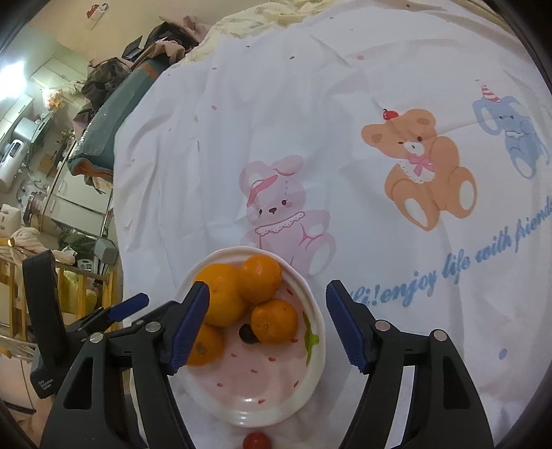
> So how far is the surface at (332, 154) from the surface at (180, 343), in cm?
21
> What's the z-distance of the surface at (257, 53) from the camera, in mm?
355
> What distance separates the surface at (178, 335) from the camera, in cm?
7
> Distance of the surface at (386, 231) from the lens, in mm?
161
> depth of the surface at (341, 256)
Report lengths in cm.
18
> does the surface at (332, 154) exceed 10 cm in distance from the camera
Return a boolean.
true
